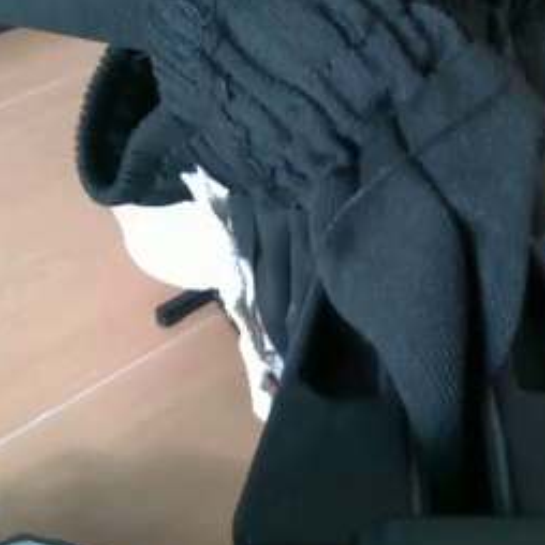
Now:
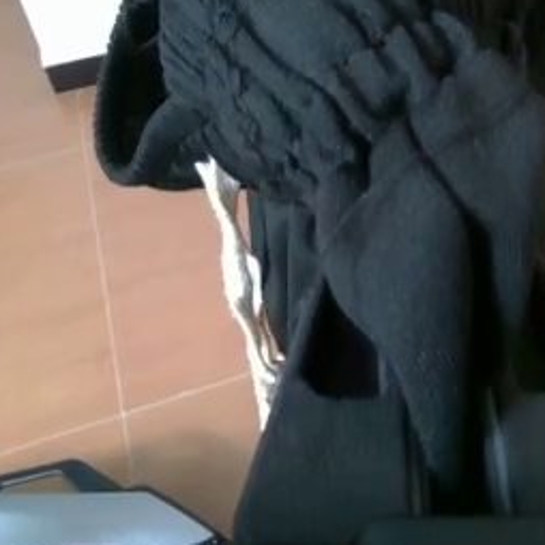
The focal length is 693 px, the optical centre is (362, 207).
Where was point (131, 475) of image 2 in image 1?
[1, 522]
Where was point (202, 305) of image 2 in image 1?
[47, 314]
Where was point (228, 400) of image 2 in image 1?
[97, 408]
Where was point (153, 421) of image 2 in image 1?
[13, 454]
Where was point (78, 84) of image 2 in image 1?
out of view
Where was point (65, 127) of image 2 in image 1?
out of view
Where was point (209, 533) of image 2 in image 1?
out of view
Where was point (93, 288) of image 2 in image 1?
out of view
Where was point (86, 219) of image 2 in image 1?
out of view
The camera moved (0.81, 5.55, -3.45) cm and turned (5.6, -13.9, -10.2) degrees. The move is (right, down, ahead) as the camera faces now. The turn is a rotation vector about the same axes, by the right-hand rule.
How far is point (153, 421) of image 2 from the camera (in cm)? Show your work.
In image 1: (13, 454)
Lens distortion: small
Corrected for the turn = (13, 454) rotated by (-5.6, 13.9, 10.2) degrees = (155, 457)
Parallax in y = 457 - 421 = 36 px
Pixels from centre = 457 - 207 = 250 px
Depth = (focal length · move down - pixels from centre · move ahead) / parallax = (693 · 5.55 - 250 · (-3.45)) / 36 = (3846.15 - (-862.5)) / 36 = 4708.65 / 36 = 130.8 cm
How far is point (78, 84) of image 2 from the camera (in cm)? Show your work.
In image 1: out of view, so can't triangulate
Estimated depth ≈ 201.6 cm
